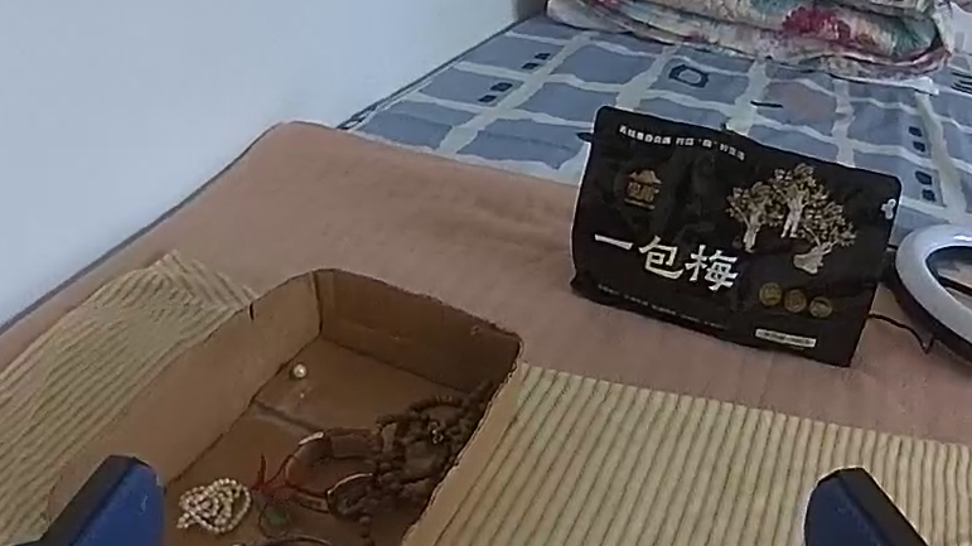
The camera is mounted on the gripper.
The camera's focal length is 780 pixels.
width of the black snack bag:
148 millimeters
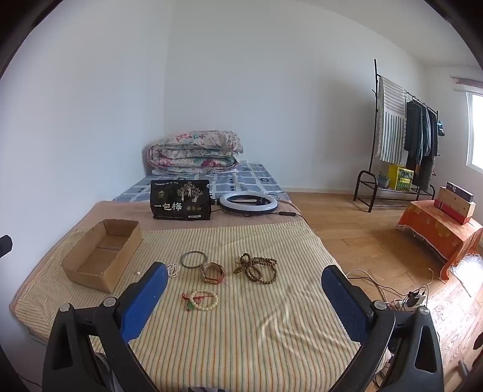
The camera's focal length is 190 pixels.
width of the black printed bag:
155 millimeters
